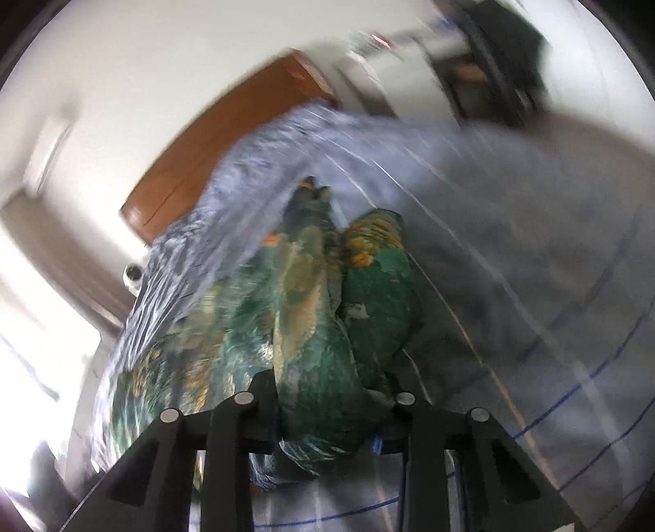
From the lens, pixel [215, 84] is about 46.9 inches away.
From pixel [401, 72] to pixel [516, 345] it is 61.1 inches.
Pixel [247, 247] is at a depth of 20.3 inches.
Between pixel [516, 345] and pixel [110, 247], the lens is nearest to pixel [516, 345].
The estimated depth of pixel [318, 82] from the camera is 48.0 inches.
